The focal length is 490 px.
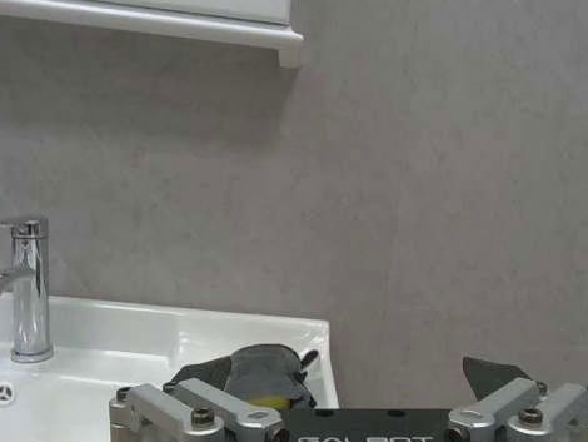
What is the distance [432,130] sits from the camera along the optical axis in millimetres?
727

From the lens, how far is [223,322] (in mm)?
711

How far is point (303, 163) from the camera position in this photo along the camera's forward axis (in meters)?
0.729

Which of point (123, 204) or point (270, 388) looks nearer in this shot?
point (270, 388)

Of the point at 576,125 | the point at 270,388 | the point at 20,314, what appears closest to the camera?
the point at 270,388

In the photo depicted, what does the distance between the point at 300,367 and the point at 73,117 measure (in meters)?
0.475

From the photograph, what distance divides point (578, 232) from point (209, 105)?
23.39 inches

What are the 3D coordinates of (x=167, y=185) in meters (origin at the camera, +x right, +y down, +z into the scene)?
(-0.184, -0.050, 0.729)

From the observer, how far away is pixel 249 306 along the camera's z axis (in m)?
0.742

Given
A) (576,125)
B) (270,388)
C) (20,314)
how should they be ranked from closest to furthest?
(270,388)
(20,314)
(576,125)

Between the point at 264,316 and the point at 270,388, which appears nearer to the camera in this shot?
the point at 270,388

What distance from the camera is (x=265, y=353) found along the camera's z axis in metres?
0.607

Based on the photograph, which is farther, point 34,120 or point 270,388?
point 34,120

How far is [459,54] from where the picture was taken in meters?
0.720

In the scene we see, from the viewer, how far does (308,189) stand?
73.2 cm

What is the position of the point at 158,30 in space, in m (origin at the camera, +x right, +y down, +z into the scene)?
(-0.163, -0.229, 0.615)

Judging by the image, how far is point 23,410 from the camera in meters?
0.609

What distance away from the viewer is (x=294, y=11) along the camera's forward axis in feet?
2.341

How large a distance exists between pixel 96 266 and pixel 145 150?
18.5cm

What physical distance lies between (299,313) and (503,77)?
46.8cm

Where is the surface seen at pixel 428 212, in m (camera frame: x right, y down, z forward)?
(0.204, -0.013, 0.736)

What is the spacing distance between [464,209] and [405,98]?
0.621ft

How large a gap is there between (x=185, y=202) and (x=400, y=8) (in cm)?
41.9
